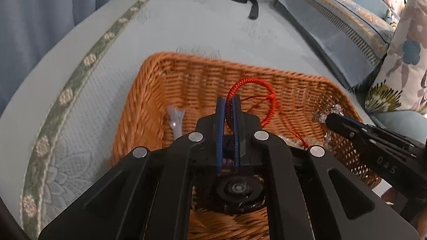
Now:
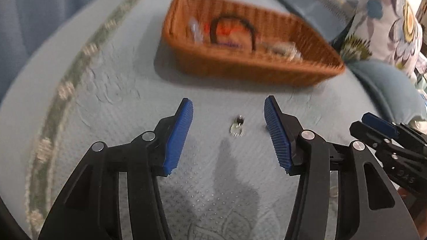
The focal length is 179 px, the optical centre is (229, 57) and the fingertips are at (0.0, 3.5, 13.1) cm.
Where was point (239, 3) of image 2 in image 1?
[249, 67]
